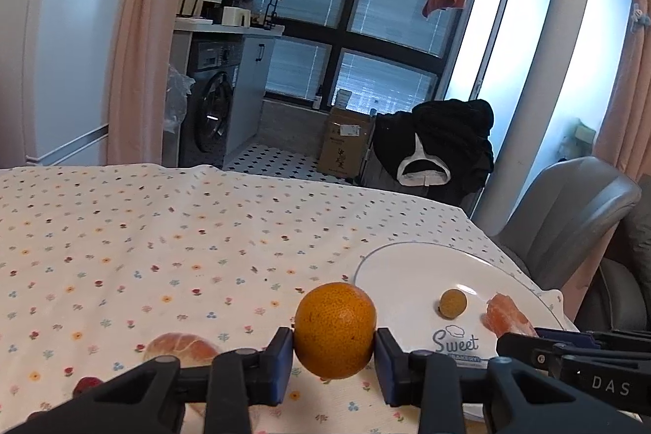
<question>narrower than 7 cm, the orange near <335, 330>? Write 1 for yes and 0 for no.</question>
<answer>1</answer>
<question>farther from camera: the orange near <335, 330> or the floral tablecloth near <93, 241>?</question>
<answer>floral tablecloth</answer>
